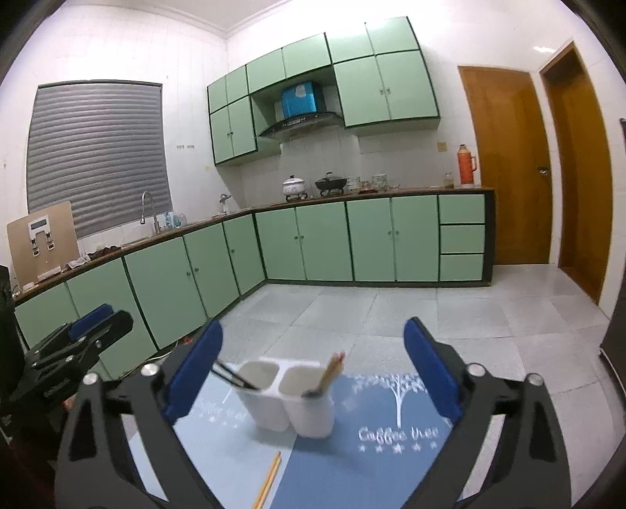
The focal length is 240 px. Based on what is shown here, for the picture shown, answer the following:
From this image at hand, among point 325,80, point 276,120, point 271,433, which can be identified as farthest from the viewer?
point 276,120

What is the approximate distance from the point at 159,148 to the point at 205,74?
1.262m

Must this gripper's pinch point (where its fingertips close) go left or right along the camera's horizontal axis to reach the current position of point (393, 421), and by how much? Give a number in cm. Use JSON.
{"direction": "right", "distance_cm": 13.2}

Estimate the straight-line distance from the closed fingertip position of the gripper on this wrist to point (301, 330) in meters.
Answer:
1.499

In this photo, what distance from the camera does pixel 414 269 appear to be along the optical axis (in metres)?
1.823

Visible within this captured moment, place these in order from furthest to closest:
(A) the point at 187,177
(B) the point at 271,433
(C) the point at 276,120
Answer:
(C) the point at 276,120 → (A) the point at 187,177 → (B) the point at 271,433

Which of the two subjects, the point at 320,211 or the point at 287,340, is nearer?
the point at 287,340

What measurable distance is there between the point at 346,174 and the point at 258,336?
68.40 inches

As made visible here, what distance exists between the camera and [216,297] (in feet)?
5.981

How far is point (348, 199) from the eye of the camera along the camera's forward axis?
73.61 inches

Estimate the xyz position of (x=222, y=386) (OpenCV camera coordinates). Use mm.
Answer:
(-207, 293, 453)

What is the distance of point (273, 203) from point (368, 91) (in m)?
1.675

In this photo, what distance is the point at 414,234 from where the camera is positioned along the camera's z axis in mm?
1735

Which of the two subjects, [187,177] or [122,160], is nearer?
[122,160]

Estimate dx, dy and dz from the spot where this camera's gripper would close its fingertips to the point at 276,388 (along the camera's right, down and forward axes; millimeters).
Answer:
(-55, 152, 174)

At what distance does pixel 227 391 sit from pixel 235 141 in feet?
8.007

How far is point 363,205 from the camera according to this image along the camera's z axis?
6.025ft

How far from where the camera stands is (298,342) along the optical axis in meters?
1.430

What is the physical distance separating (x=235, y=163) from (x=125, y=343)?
2244mm

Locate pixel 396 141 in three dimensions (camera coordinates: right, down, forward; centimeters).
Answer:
(78.3, -109.4, 202.7)

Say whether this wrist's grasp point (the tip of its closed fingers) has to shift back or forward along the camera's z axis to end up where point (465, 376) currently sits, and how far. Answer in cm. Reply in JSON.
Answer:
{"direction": "back", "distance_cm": 5.4}

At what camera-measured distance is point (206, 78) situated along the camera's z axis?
2.127m

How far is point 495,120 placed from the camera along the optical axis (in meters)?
1.513

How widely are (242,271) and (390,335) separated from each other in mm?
1429

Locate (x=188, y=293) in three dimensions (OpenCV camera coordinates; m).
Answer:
(-0.918, 0.276, 1.566)

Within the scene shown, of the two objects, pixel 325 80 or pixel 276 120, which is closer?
pixel 325 80

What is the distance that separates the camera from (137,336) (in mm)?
1176
